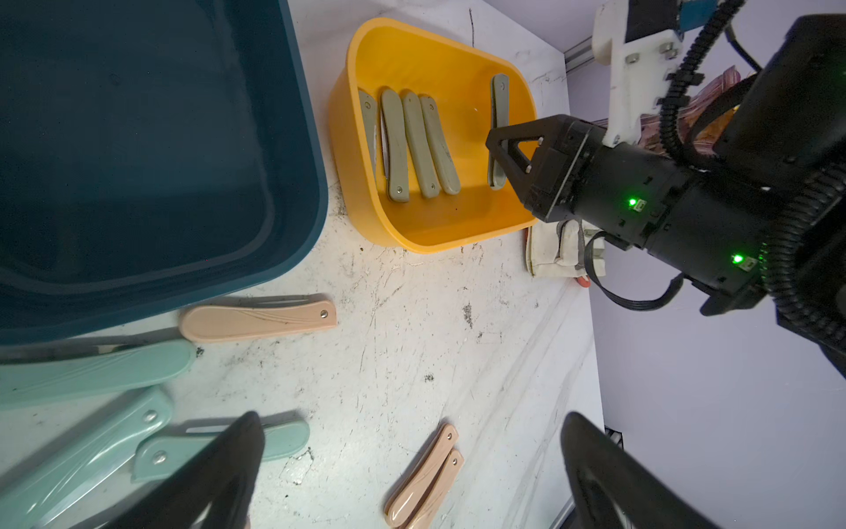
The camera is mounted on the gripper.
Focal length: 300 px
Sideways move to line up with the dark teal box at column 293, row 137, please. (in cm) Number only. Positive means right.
-7.7
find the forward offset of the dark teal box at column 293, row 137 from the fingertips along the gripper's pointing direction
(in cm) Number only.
13.6
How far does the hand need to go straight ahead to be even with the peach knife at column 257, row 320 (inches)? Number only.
4.0
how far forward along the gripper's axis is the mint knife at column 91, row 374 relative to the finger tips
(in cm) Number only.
5.0
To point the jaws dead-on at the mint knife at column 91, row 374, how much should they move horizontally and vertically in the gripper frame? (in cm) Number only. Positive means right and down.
(-16.8, 3.0)
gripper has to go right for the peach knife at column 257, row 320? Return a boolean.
False
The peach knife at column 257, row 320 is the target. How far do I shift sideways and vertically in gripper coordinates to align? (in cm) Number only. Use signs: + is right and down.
(-10.8, 3.7)
